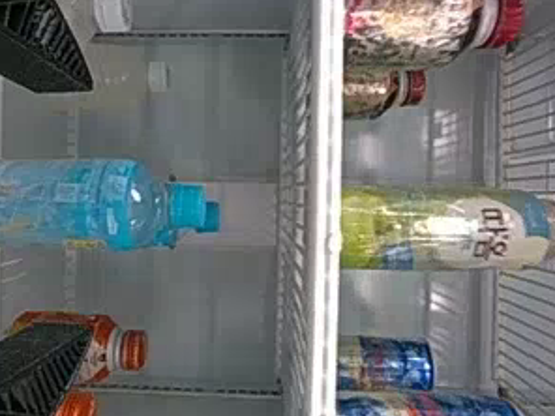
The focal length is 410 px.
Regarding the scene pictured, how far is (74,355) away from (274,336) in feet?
1.437

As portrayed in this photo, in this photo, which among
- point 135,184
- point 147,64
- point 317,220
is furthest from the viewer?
point 147,64

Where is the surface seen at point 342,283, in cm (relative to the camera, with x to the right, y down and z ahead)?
(8.7, 10.3, 56.5)

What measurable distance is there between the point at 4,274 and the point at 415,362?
1.419 ft

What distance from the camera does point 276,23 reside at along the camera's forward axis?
49.1 cm

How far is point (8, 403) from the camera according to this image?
10.9cm

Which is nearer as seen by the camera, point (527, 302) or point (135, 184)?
point (135, 184)

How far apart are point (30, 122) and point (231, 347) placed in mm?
388

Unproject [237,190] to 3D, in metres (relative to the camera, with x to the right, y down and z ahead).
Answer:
(-0.055, -0.024, 0.542)

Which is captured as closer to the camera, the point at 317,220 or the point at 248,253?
the point at 317,220

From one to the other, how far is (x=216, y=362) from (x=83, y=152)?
0.343m

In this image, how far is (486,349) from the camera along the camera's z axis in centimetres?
56.5

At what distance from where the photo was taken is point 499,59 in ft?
1.796

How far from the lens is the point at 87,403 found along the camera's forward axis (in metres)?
0.269

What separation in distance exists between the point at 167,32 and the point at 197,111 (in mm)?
106

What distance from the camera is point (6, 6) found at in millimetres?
117

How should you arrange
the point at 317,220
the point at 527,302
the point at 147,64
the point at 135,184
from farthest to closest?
the point at 527,302 > the point at 147,64 > the point at 135,184 > the point at 317,220

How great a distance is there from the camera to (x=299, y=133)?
1.219ft

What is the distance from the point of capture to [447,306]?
57.4cm

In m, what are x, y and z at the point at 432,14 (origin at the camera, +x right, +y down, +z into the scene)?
(0.094, -0.119, 0.256)

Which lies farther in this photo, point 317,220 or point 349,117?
point 349,117

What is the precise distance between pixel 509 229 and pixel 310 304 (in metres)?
0.143

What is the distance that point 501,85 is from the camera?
0.546m
